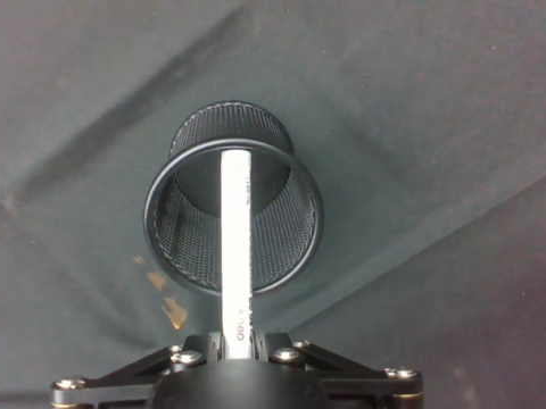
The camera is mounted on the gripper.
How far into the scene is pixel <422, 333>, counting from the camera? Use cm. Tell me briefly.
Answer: The distance between the lens and pixel <422, 333> is 40.5 cm.
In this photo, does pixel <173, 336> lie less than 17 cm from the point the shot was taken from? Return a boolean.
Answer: False
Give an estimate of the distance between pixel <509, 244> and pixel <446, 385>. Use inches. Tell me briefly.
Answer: The estimated distance from pixel <446, 385> to pixel <509, 244> is 5.1 in.
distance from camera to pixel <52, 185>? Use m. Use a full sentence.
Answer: From where the picture was taken, pixel <52, 185> is about 0.334 m away.
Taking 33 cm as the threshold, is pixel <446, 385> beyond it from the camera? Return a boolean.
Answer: True
